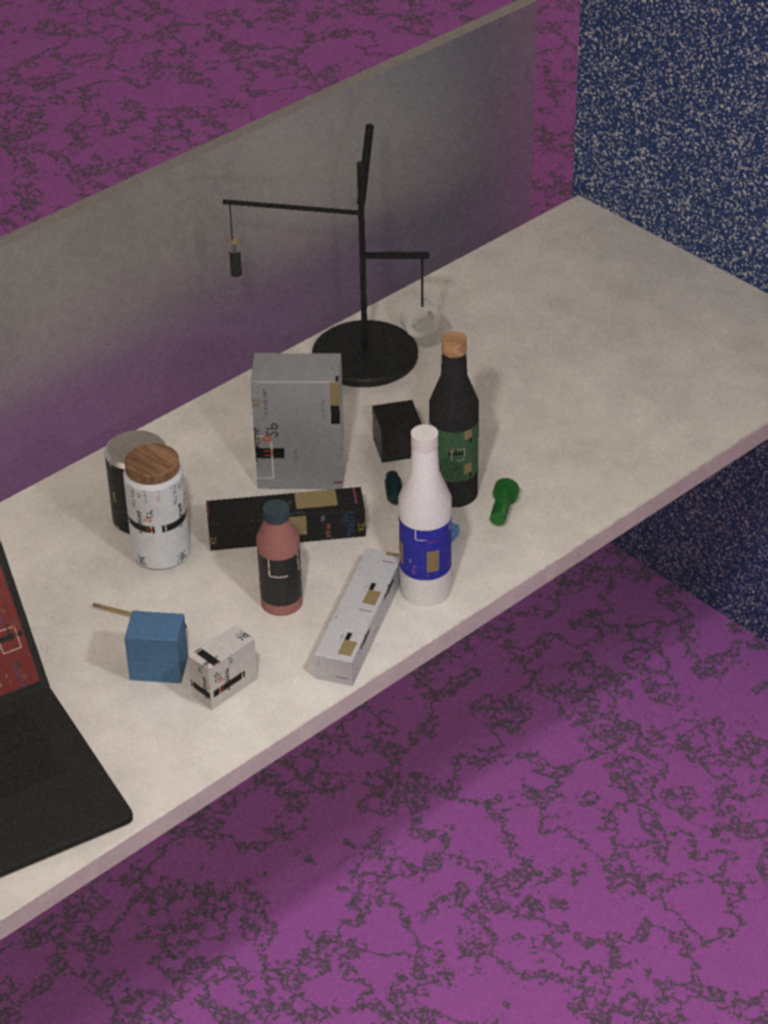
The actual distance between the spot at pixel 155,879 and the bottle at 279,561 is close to 0.7 meters.
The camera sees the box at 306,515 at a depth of 2.7 meters.
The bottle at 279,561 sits 2.5 meters from the camera.
